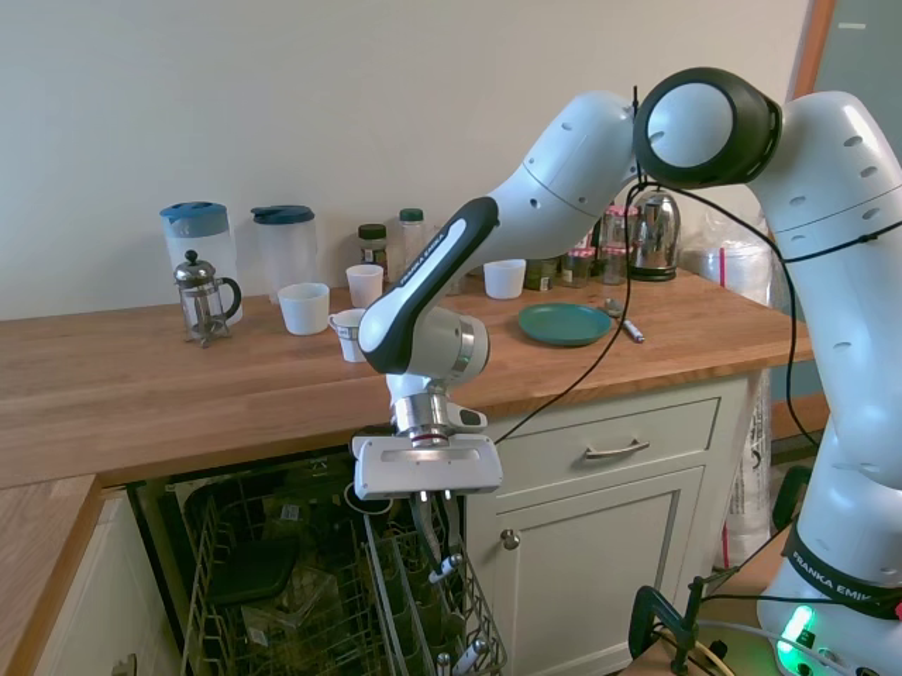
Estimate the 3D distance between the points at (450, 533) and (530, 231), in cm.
38.3
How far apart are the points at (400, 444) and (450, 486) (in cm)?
8.5
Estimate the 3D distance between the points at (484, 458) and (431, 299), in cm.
24.9
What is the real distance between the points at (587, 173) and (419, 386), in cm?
35.2
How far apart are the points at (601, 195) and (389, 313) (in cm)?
27.6
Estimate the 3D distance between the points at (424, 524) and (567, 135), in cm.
49.1
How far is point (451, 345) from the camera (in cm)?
71.1
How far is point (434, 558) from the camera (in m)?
0.697
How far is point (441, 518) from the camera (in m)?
0.724
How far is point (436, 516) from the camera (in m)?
0.710
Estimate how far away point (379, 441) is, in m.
0.730
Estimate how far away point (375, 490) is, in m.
0.695
